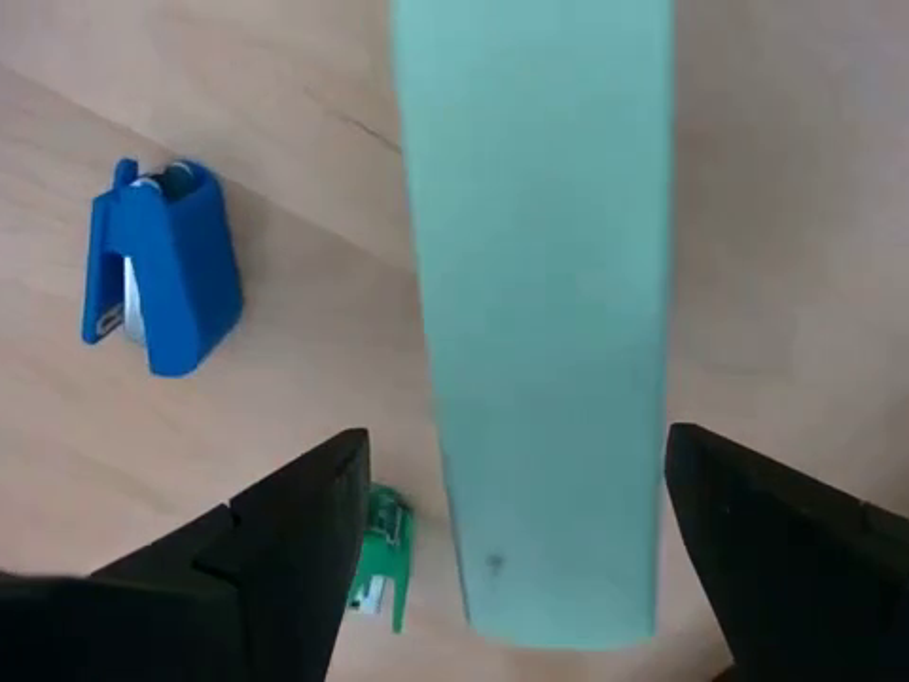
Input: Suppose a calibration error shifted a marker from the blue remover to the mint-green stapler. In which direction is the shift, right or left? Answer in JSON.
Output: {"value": "right"}
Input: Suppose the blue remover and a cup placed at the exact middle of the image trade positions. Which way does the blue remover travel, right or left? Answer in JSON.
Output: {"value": "right"}
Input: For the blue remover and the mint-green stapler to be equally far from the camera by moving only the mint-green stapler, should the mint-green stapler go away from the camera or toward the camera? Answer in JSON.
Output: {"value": "away from the camera"}
